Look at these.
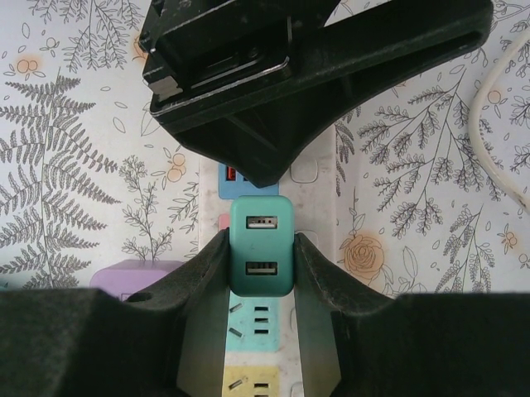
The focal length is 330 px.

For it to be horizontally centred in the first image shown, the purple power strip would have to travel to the right.
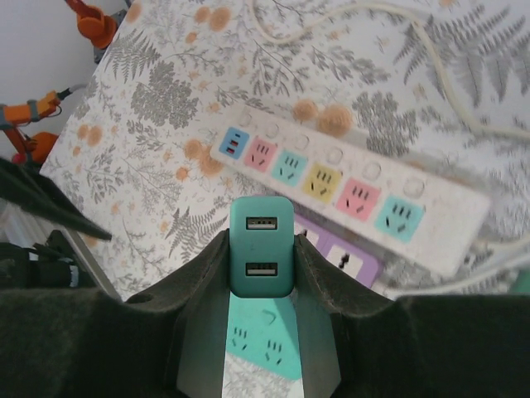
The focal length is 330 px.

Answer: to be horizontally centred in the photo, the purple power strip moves left.
